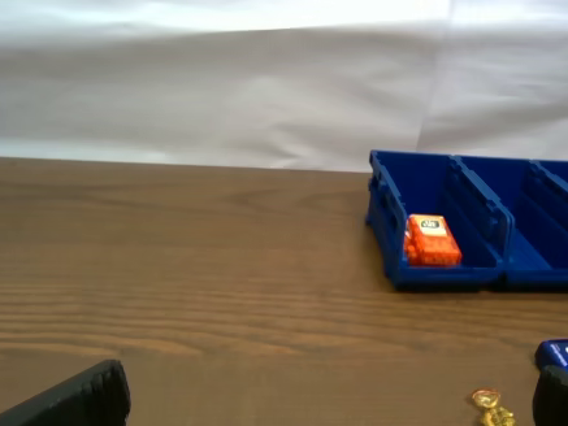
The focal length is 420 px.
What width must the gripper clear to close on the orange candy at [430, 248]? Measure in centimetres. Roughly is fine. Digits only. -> 5
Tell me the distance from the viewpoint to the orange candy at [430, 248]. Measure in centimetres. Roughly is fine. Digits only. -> 38
